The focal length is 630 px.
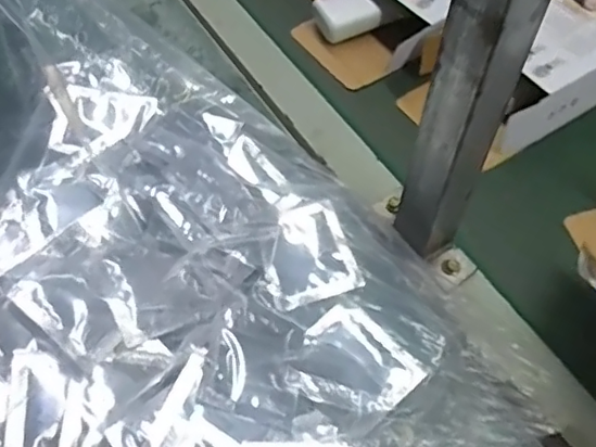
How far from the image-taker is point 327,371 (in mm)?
398

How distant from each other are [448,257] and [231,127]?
7.41 inches

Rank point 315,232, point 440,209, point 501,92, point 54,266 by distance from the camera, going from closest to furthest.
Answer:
point 501,92
point 54,266
point 440,209
point 315,232

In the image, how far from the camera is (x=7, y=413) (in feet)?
1.07

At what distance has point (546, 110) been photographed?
47.8 cm

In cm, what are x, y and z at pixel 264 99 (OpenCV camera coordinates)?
(-2.9, -10.6, 52.6)

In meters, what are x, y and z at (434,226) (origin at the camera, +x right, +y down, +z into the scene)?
(0.086, 0.001, 0.402)

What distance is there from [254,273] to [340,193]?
0.256 feet

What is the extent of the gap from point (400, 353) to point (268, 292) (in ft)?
0.30

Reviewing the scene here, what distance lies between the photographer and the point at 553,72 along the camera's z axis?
473 millimetres

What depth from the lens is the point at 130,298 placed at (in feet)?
1.20

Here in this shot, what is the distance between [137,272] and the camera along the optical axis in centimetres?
37.7

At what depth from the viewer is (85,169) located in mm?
422

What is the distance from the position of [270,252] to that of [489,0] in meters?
0.23

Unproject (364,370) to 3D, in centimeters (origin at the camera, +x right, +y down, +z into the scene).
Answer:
(4.0, 8.8, 39.8)

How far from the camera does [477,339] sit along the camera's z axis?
408 millimetres

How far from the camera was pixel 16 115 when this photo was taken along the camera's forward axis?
490 mm

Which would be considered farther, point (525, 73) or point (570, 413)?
point (525, 73)

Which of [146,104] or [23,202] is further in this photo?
[146,104]

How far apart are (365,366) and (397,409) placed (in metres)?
0.03

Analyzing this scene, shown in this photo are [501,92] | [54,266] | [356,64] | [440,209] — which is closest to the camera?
[501,92]

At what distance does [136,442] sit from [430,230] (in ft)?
0.69

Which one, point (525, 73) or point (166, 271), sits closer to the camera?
point (166, 271)
